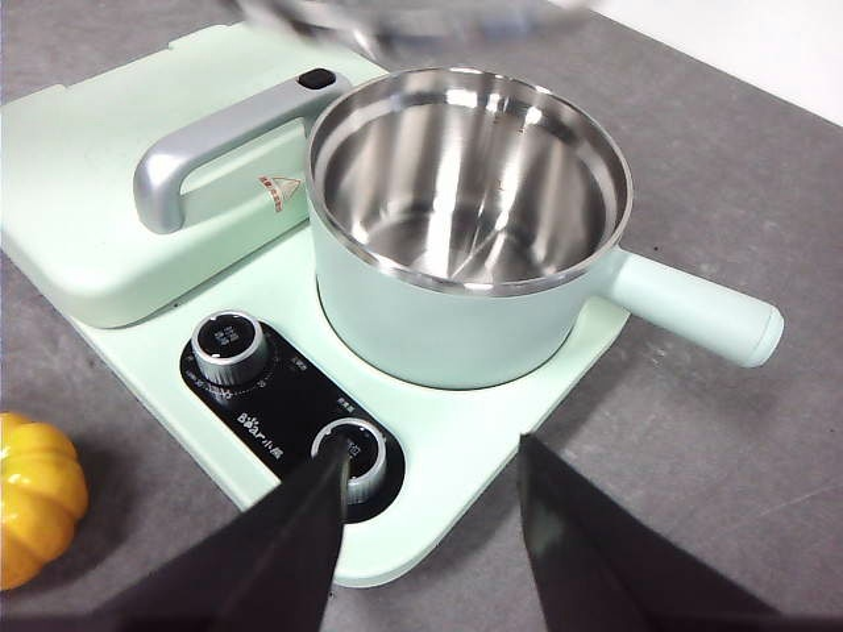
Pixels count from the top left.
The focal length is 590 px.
**Question:** If the steel handle at pixel x=299, y=98 stays put and the lid at pixel x=77, y=138 is nudged so they touch, which way is the lid at pixel x=77, y=138 nudged, left or right, as the camera sees it?
**Answer:** right

**Question:** If the pumpkin at pixel x=45, y=493 is to end up where the steel handle at pixel x=299, y=98 is now, must it go right or left in the camera view?
**Answer:** right

**Question:** Sliding the camera sideways to get the lid at pixel x=77, y=138 out of the shot quickest, which way should it move, right or left?
**Answer:** right

